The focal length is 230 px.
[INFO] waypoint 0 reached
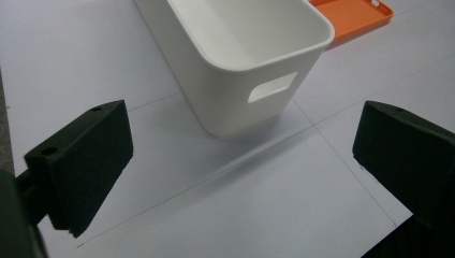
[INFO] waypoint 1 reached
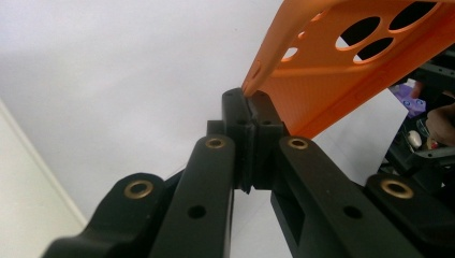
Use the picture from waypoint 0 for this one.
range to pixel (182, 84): 226 millimetres
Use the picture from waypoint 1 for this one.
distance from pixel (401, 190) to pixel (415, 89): 263 millimetres
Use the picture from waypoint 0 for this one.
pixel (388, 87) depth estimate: 269 millimetres
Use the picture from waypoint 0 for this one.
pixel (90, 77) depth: 232 millimetres
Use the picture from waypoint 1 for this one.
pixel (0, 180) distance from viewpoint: 182 millimetres
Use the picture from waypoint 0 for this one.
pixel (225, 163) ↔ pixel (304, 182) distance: 70 millimetres
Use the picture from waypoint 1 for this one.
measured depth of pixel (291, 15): 83 millimetres
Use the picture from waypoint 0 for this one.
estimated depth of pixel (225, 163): 201 millimetres
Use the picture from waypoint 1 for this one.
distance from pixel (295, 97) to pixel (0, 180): 233 millimetres
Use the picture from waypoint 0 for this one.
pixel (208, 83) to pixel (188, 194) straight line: 91 millimetres
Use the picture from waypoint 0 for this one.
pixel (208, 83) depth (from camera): 148 millimetres
